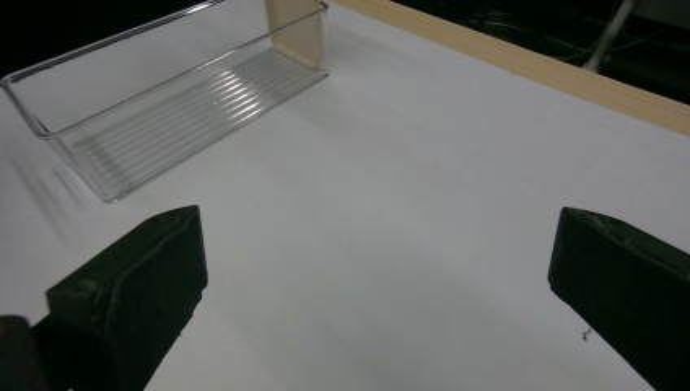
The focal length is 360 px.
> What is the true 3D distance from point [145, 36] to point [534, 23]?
About 1745 millimeters
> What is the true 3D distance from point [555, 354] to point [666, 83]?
About 1753 millimeters
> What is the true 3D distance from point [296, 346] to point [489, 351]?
About 113 millimeters
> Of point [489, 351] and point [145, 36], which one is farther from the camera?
Point [145, 36]
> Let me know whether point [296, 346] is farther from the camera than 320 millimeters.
No
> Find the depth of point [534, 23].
About 1632 millimeters
